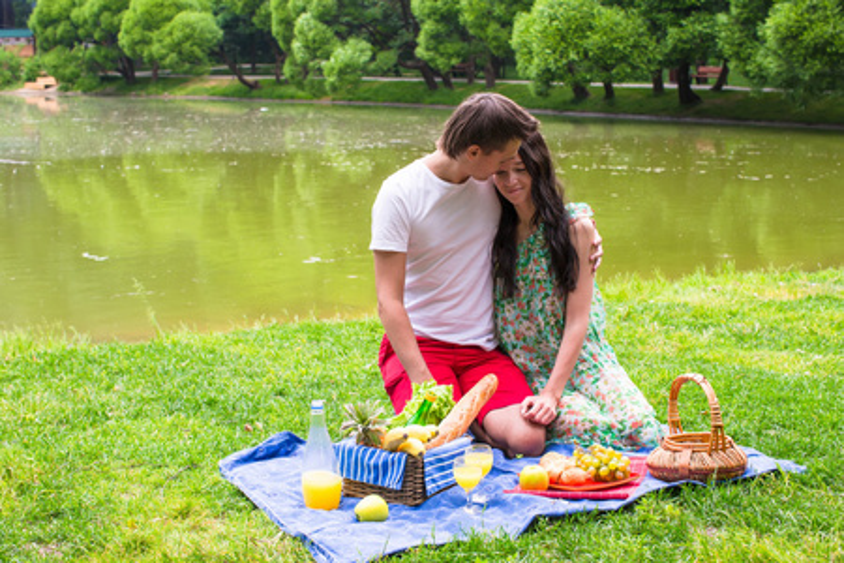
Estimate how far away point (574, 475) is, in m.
3.56
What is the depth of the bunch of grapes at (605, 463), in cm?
357.0
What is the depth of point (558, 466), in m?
3.65
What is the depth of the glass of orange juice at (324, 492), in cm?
343.0
